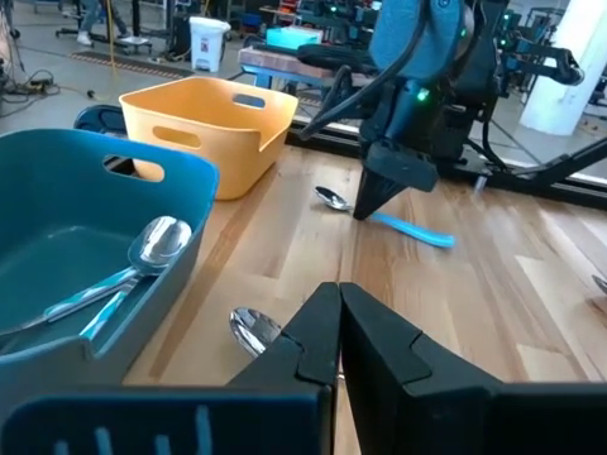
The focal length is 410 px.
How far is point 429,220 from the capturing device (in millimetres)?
456

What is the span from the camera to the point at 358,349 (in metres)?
0.081

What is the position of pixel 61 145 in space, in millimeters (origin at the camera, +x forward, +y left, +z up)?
(291, 173, 58)

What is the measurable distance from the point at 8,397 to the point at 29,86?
392.3 centimetres

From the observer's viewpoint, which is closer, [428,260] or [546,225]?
[428,260]

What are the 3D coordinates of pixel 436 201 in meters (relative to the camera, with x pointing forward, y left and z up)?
(0.510, -0.166, 0.032)

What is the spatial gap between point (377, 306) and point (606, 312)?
1.193ft

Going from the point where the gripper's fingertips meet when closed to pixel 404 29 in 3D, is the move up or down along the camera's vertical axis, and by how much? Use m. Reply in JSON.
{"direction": "up", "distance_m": 0.159}

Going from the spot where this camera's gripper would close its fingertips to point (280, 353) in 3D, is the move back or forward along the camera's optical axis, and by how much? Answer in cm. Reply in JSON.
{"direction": "back", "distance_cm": 4.3}

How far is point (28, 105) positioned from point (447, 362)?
12.209 feet

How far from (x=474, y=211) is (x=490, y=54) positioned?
0.639ft

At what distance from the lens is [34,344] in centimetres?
21.6

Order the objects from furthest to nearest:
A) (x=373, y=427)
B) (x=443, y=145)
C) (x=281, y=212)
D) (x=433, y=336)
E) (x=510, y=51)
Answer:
(x=510, y=51) → (x=443, y=145) → (x=281, y=212) → (x=433, y=336) → (x=373, y=427)

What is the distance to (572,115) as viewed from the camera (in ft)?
15.190

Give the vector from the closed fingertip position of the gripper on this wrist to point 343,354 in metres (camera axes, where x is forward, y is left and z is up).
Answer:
(-0.019, 0.001, -0.008)

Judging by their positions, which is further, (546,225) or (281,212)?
(546,225)

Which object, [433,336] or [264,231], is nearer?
[433,336]

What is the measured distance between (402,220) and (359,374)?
1.239ft

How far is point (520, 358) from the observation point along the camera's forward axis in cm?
28.1

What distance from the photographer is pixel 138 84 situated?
3.939 m

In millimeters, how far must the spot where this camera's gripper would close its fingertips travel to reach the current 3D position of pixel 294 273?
216

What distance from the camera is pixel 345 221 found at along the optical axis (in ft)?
1.374

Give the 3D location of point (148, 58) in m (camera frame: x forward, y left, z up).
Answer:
(4.866, 1.840, 2.006)

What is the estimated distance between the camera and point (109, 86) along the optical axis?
12.190 ft

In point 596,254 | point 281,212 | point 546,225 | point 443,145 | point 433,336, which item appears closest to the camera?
point 433,336

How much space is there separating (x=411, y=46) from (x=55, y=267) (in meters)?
0.284

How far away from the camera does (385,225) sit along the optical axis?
0.425 m
